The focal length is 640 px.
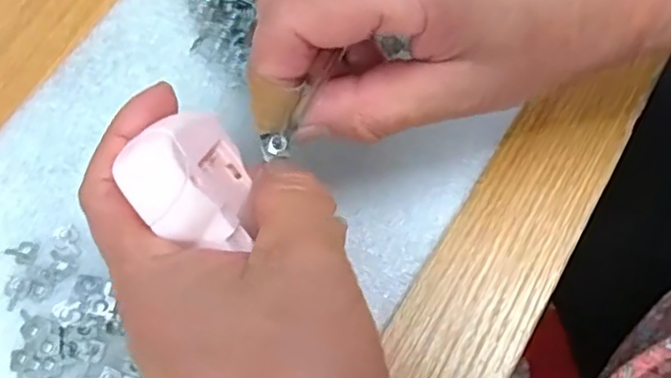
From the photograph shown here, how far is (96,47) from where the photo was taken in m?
0.302

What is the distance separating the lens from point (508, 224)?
28.3 cm

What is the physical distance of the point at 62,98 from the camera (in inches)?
11.47

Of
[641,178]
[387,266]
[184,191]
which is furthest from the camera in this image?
[641,178]

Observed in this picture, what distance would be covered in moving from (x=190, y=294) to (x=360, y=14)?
0.090 metres

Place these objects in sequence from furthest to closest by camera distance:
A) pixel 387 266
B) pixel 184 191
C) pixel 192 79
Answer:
pixel 192 79
pixel 387 266
pixel 184 191

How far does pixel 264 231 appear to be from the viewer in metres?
0.188

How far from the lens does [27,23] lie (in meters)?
0.314

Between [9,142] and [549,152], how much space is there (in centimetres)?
24.2

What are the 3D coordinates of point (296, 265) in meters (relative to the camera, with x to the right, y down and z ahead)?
(-0.011, 0.021, 0.173)

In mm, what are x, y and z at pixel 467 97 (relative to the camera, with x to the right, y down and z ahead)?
(41, -28, 208)

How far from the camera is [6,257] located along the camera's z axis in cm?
26.2

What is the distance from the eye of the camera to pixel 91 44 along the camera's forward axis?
30.2cm

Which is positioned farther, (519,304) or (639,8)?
(519,304)

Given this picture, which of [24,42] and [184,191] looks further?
[24,42]

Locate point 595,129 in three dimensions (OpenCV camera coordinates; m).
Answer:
(0.116, -0.026, 0.297)

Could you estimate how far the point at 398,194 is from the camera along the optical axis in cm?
27.6

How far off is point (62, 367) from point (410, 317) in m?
0.142

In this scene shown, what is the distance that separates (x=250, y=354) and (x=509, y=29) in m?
0.114

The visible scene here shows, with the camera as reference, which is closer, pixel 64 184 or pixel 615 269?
pixel 64 184

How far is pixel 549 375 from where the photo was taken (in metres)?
0.488

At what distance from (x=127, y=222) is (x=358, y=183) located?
0.112 metres

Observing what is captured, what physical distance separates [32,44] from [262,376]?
232 mm
